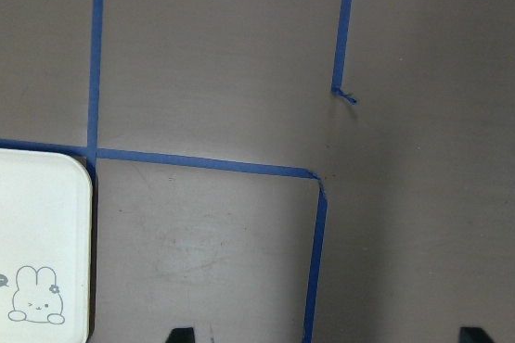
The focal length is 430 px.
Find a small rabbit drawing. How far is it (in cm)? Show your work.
Position in the image: (36, 298)
Edges: (14, 292), (60, 295)
Apparent size = √((60 - 14)² + (295 - 292)²) = 46 px
True size ≈ 4.8 cm
Distance = focal length · true size / apparent size = 430 · 4.8 / 46 = 44.9 cm
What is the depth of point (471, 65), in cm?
43.7
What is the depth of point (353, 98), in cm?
43.8
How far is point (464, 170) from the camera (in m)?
0.453
